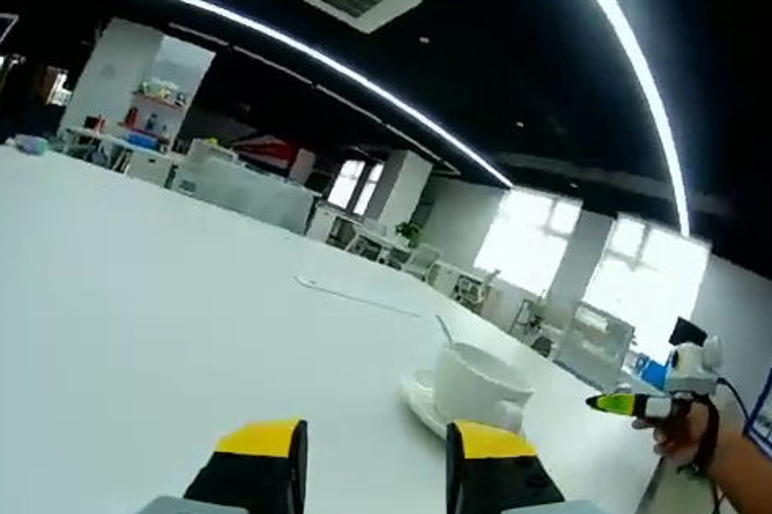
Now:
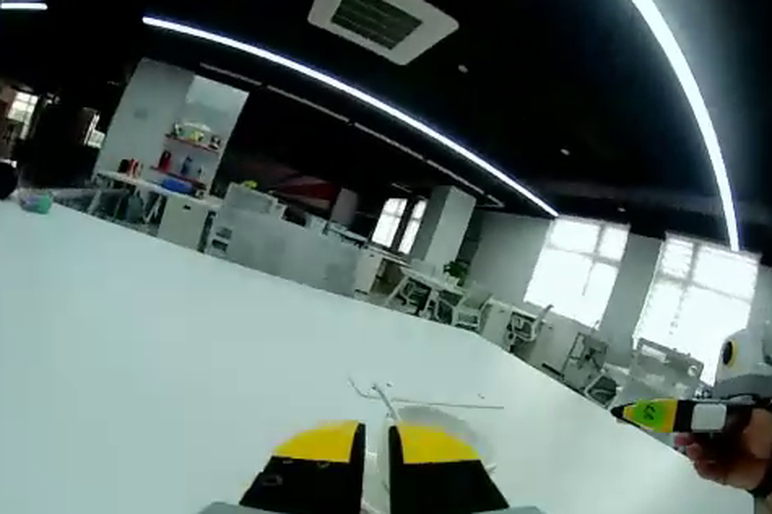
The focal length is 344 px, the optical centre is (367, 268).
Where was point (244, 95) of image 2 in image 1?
[211, 54]
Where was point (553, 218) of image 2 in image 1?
[507, 189]
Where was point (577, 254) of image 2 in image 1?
[529, 225]
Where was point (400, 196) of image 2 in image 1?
[358, 158]
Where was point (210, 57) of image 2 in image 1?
[180, 18]
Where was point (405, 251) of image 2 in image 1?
[359, 212]
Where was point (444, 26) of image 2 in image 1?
[408, 0]
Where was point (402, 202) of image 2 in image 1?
[359, 164]
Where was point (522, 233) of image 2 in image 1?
[475, 201]
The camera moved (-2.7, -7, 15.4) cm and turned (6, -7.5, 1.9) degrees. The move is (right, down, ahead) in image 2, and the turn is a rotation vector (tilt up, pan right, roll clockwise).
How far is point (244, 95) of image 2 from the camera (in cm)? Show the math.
Same point in image 1: (211, 54)
Lens distortion: too large to triangulate
Depth ≈ 352.7 cm
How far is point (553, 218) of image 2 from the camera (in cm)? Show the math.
Same point in image 1: (507, 189)
Lens distortion: too large to triangulate
Depth ≈ 543.4 cm
